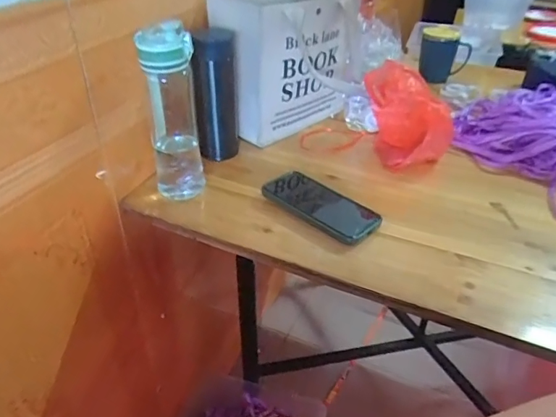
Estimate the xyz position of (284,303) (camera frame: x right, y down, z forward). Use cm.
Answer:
(1.8, 28.1, 138.3)

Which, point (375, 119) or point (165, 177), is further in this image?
point (375, 119)

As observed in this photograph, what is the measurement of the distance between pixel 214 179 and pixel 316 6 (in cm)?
31.3

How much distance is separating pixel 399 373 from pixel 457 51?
0.84 m

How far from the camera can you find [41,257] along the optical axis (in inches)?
22.42

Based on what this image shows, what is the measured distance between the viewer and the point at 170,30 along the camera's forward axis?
1.853ft

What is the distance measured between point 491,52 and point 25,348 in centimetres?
166.0

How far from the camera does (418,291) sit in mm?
534

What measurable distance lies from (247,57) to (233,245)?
12.18 inches

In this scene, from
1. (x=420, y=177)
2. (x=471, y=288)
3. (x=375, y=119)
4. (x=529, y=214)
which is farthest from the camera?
(x=375, y=119)

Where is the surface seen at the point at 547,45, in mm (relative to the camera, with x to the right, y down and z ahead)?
(1263, -761, 2197)

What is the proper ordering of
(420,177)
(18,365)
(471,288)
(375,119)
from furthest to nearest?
(375,119) > (420,177) > (18,365) > (471,288)

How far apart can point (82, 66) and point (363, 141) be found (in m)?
0.47

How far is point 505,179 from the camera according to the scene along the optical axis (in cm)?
73.2

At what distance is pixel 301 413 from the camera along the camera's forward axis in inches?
45.10

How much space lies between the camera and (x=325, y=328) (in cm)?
139.3

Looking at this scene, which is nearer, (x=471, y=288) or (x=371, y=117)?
(x=471, y=288)

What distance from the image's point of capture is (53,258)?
58.9cm

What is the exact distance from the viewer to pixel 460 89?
3.303 feet

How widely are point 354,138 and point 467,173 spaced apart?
198 millimetres

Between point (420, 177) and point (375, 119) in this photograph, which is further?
point (375, 119)

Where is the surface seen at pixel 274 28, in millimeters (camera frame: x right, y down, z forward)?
(-6, -275, 717)

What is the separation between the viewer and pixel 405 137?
29.87 inches
